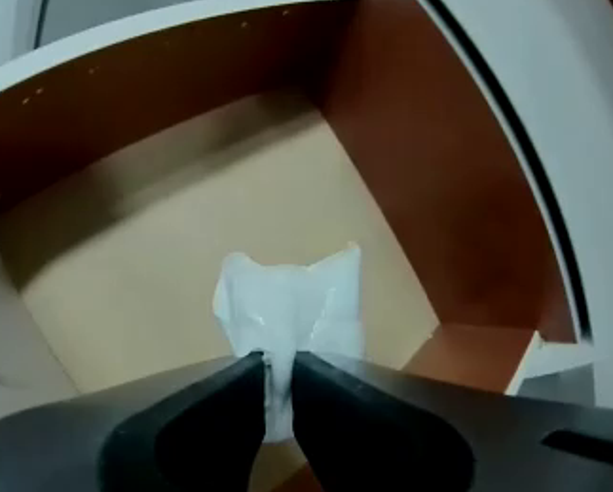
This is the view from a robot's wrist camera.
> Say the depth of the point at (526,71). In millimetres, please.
Looks like 114mm.
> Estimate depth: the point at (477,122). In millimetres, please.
About 154mm.
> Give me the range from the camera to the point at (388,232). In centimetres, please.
27.5cm from the camera.
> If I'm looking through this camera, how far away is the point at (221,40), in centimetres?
The camera is 12.7cm from the point at (221,40).
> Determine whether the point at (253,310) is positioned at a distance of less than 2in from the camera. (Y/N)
N
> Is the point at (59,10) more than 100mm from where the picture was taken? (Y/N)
Y
